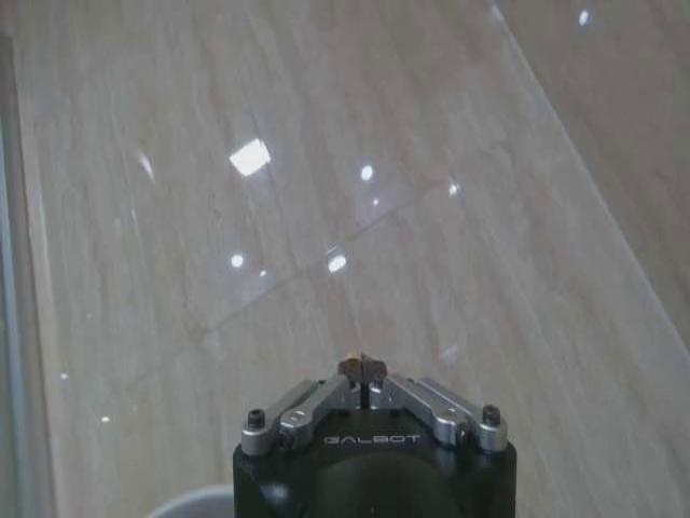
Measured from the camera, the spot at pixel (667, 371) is 0.477m away.
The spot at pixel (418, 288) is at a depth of 0.556m.
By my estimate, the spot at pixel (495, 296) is 0.533m from the camera.
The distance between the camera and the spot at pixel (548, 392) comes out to 0.500m.
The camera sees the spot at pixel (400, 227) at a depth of 0.576m.
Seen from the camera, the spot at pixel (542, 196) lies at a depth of 0.539m.
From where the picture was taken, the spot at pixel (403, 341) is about 0.550m away.
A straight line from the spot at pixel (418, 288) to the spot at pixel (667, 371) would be 0.348m long.
